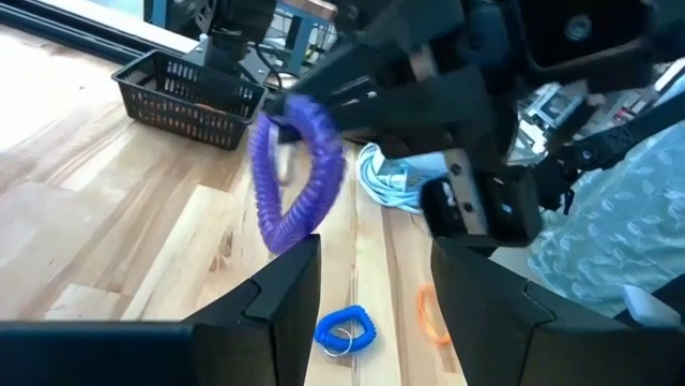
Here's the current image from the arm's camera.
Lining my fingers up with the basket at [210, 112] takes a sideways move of 17 cm to the left.
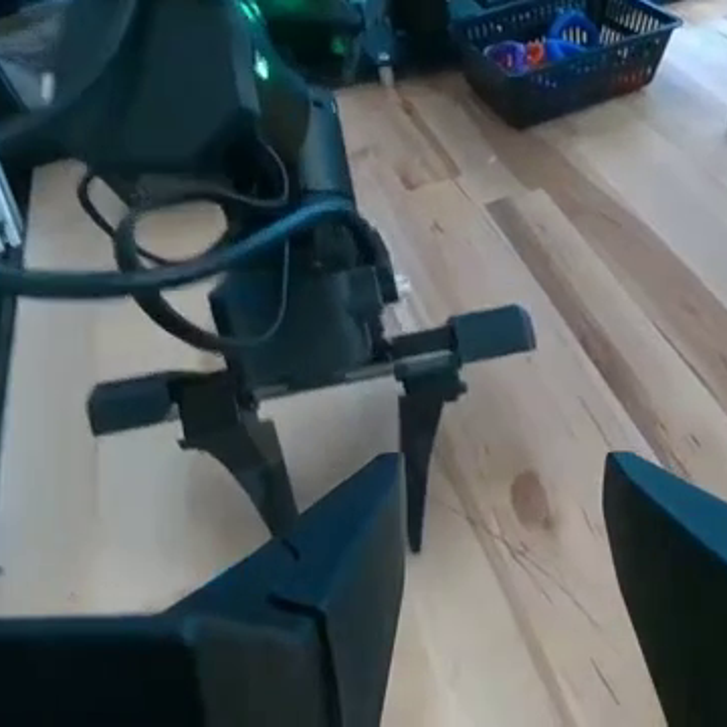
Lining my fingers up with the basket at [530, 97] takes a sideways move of 4 cm to the right.
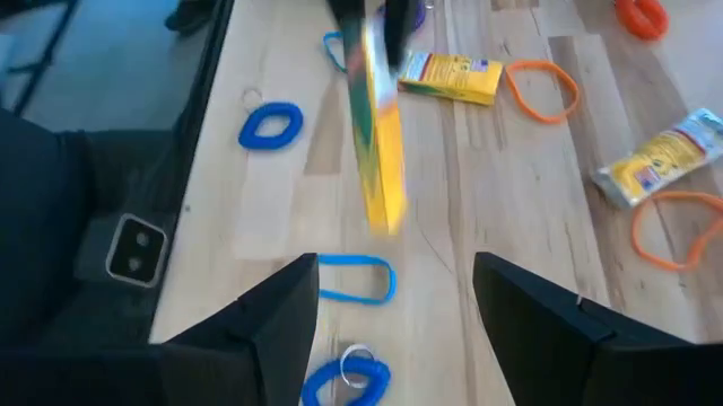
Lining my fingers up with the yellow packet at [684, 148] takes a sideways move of 20 cm to the right.
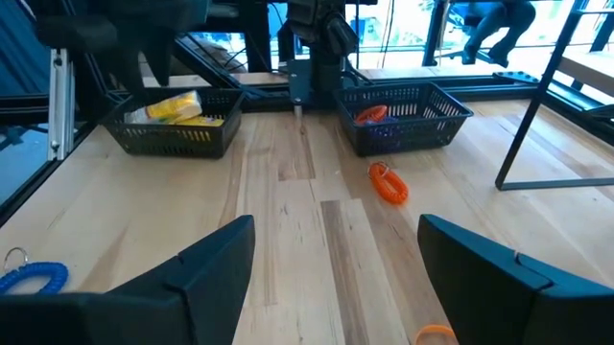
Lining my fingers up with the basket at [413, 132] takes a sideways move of 11 cm to the right.
